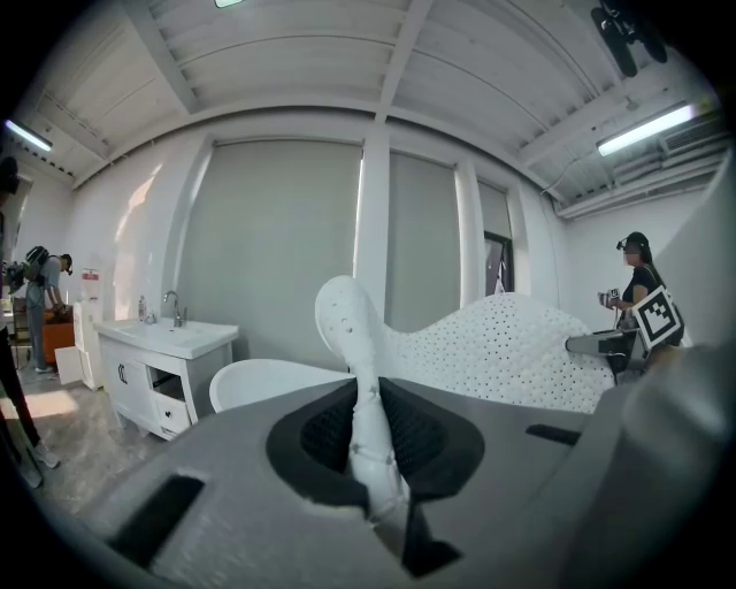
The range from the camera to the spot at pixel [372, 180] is 1.28 metres.
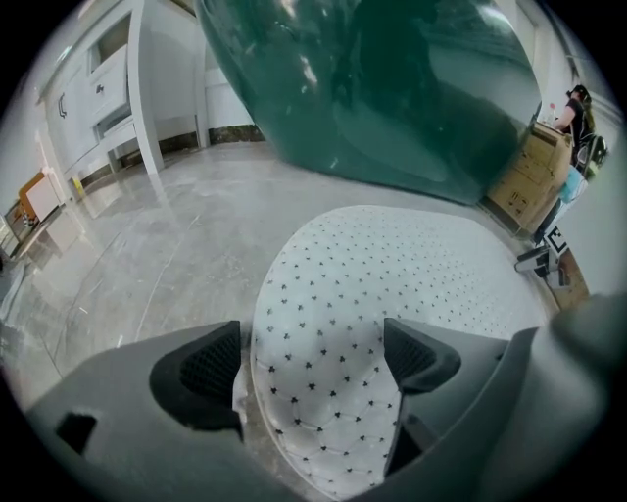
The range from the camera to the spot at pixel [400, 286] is 0.14 metres.
